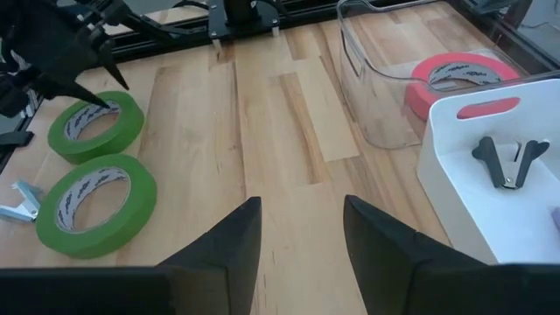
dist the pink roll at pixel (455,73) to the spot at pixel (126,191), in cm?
Just about 43.6 cm.
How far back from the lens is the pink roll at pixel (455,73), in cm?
Somewhere near 36.4 cm.
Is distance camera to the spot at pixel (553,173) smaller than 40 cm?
yes
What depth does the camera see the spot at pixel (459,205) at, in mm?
I'd estimate 219 mm.
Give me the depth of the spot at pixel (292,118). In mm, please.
That's 373 mm.
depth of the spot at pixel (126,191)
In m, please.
It's 0.335 m away.
